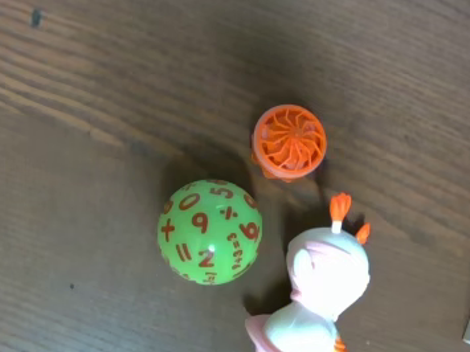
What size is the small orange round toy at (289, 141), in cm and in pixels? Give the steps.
Real span ~ 5.4 cm
Opposite edges: (289, 105), (289, 180)
Apparent span = 180 - 105 = 75 px
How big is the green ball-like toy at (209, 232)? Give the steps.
Real span ~ 6.1 cm
Opposite edges: (209, 180), (209, 283)
Apparent span = 283 - 180 = 103 px
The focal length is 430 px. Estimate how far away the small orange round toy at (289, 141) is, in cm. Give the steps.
Distance = focal length * real span / apparent span = 430 * 5.4 / 75 = 31.0 cm
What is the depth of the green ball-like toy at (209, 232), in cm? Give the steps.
Distance = focal length * real span / apparent span = 430 * 6.1 / 103 = 25.5 cm
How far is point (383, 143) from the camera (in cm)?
33.3
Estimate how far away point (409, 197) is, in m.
0.330
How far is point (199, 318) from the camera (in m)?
0.300
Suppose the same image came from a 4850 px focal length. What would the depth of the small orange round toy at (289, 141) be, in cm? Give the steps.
Distance = focal length * real span / apparent span = 4850 * 5.4 / 75 = 349.2 cm
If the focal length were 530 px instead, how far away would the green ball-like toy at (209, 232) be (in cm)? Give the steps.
Distance = focal length * real span / apparent span = 530 * 6.1 / 103 = 31.4 cm
